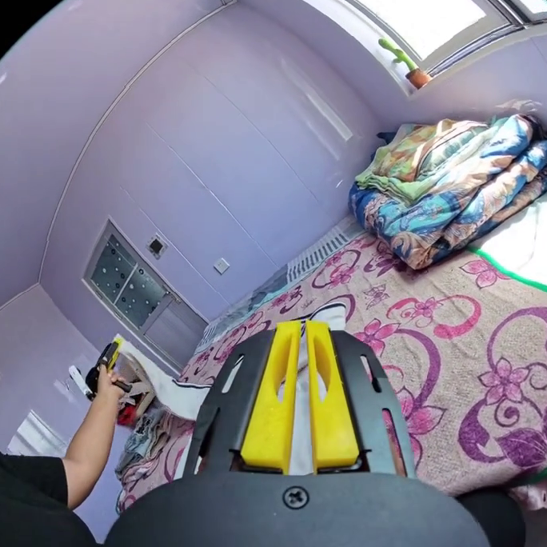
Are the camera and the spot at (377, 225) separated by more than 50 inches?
no

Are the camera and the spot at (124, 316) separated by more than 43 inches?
yes

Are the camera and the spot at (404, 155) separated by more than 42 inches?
no

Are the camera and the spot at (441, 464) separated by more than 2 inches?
yes

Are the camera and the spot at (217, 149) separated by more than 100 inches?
no

